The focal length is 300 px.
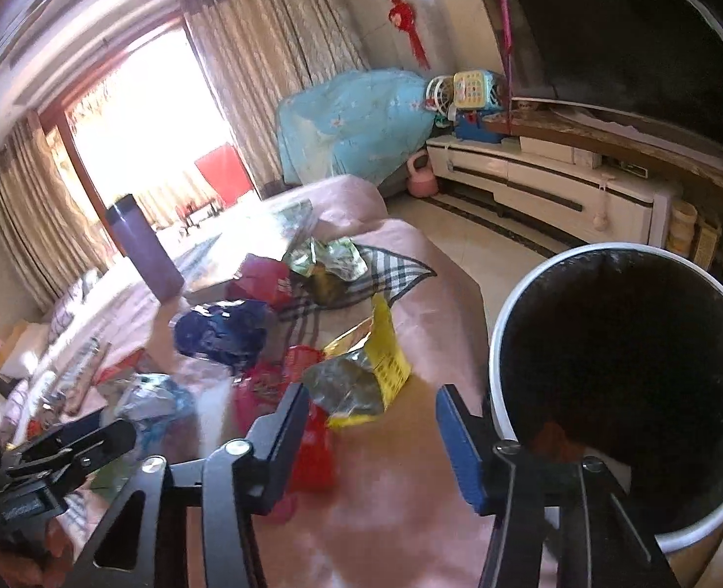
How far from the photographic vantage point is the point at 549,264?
0.573ft

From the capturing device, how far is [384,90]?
1.37m

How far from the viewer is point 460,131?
122.1 cm

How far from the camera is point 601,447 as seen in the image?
16.1 cm

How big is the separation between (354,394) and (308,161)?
1816mm

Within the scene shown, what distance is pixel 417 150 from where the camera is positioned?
142.7 centimetres

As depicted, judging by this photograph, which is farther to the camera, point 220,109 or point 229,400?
point 220,109

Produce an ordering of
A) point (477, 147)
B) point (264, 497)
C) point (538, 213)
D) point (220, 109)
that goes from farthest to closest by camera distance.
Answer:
point (220, 109), point (477, 147), point (538, 213), point (264, 497)

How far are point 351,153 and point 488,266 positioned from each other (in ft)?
2.83

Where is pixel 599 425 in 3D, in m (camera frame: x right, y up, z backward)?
(0.197, -0.106, -0.176)

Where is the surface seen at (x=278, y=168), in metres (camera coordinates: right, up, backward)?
(-0.641, 0.973, -2.139)

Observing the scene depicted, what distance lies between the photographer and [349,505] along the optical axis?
126 mm

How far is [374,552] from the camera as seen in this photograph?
10.2cm

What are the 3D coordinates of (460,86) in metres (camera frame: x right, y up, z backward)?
(0.433, 0.945, -1.079)

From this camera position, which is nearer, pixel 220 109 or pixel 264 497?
pixel 264 497

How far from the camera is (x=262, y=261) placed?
27.5 cm

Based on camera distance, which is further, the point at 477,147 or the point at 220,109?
the point at 220,109

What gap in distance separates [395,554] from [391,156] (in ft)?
5.10

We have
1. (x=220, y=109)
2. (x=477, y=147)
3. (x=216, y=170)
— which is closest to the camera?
(x=477, y=147)

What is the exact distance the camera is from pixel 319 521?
0.403 ft

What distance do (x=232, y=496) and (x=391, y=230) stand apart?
0.31 meters

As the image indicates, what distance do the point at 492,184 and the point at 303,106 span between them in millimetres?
1312

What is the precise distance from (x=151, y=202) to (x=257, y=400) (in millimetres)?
3838
